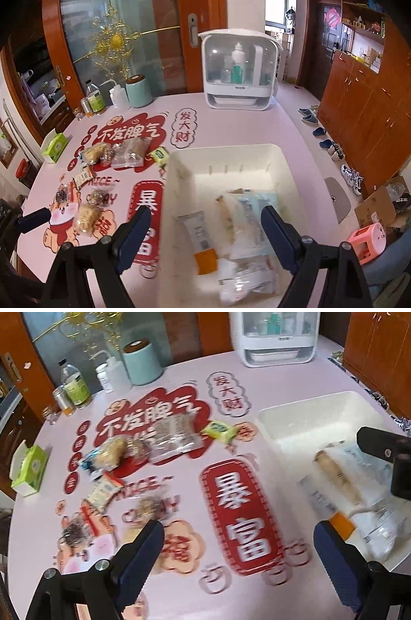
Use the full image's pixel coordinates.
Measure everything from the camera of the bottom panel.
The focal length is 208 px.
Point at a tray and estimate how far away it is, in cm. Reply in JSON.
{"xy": [305, 411], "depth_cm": 36.7}
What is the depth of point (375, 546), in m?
0.242
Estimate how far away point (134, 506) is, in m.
0.341
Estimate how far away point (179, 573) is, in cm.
27.5
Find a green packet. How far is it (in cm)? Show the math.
Location: (219, 431)
Edge pixels: (206, 425), (235, 438)
Size in pixels = √((235 - 206)² + (438 - 425)²) = 32 px
True size ≈ 6.6 cm
Distance from the camera = focal length · true size / size in pixels = 208 · 6.6 / 32 = 42.9 cm
